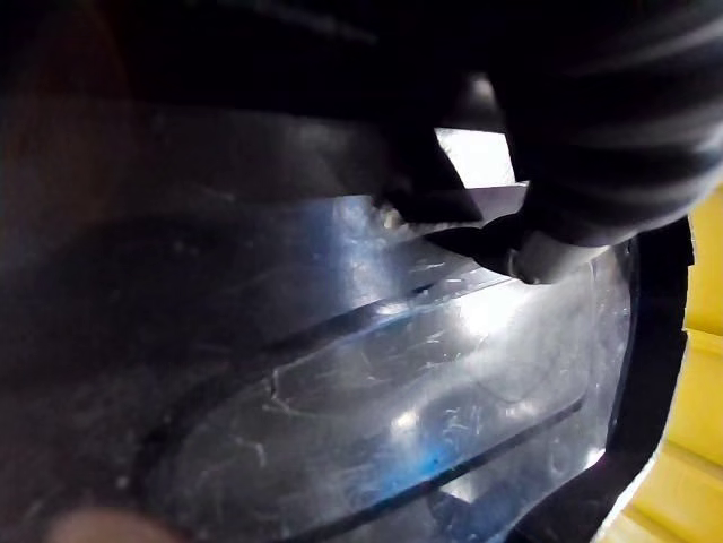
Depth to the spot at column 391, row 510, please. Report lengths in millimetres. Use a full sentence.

Seen from the camera, the spot at column 391, row 510 lies at a depth of 107 mm.

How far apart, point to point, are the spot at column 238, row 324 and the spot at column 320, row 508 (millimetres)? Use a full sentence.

Measured point to point, the spot at column 238, row 324 and the spot at column 320, row 508 are 56 mm apart.

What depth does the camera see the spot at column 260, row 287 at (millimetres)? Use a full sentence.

The spot at column 260, row 287 is at a depth of 79 mm.

